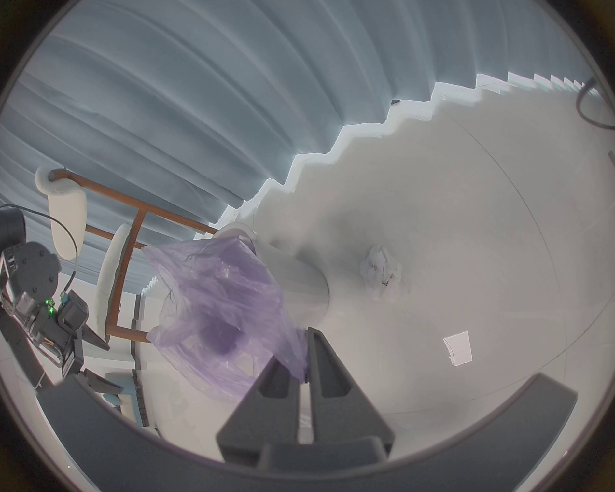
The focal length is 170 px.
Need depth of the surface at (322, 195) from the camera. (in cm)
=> 49.3 centimeters.
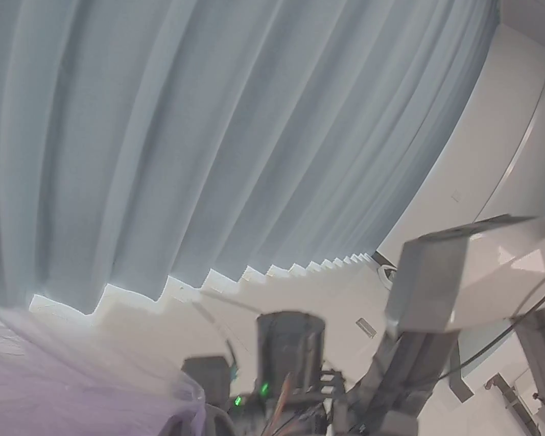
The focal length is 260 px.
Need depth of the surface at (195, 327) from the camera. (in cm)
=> 70.4 centimeters.
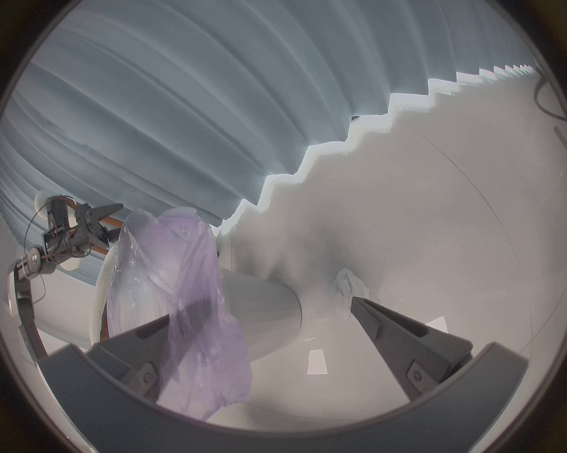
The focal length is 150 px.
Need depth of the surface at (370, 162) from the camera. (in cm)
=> 37.1 centimeters.
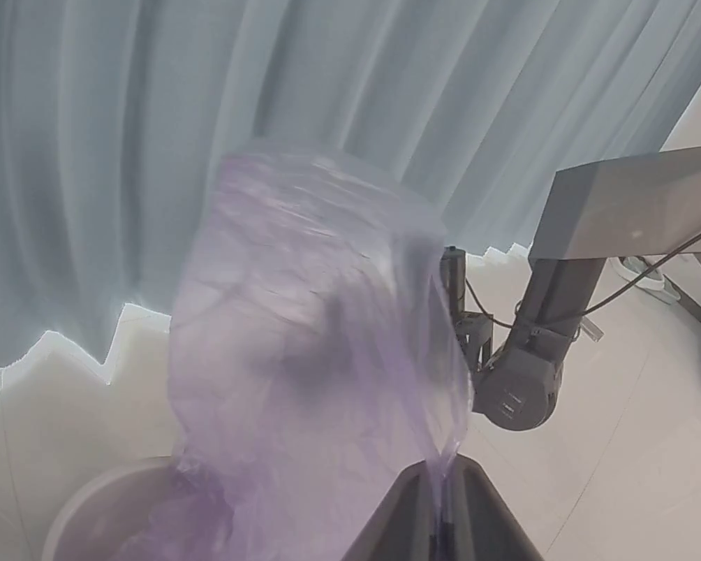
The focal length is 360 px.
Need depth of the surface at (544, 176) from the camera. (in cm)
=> 109.2 centimeters.
